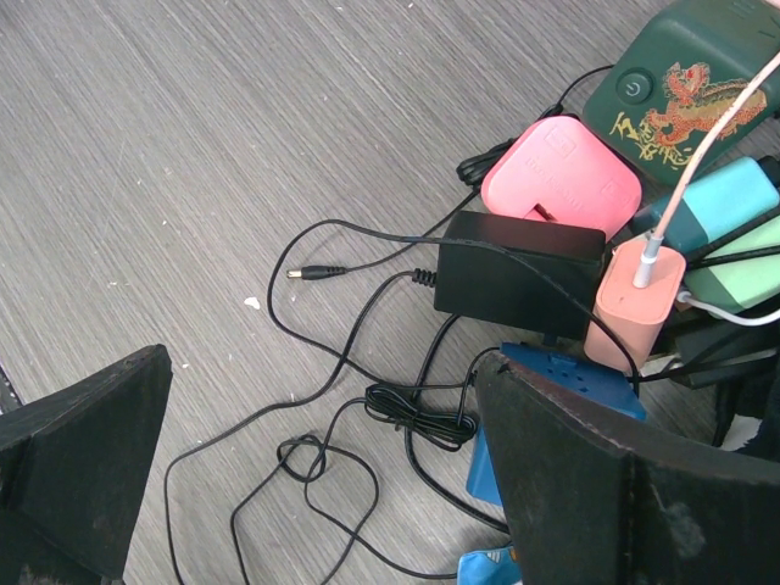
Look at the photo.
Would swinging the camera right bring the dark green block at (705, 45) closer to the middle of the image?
Yes
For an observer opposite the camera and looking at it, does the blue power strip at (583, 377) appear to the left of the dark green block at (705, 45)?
No
